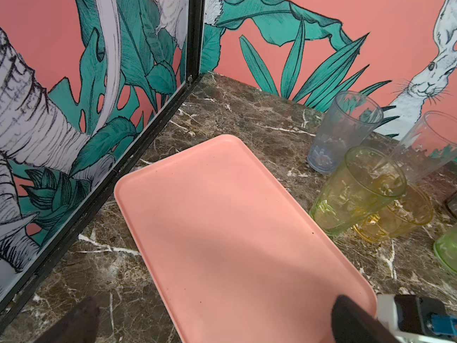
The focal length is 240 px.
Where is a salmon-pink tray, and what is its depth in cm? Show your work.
Position in the image: (251, 273)
Edges: (167, 309), (325, 234)
Span in the image = √((325 − 167)² + (309 − 234)²) = 175 px
Real span ≈ 27.8 cm
Depth = focal length × real span ÷ span in the image = 240 × 27.8 ÷ 175 = 38.1 cm
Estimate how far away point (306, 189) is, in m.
0.47
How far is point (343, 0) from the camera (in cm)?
47.4
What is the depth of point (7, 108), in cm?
25.2
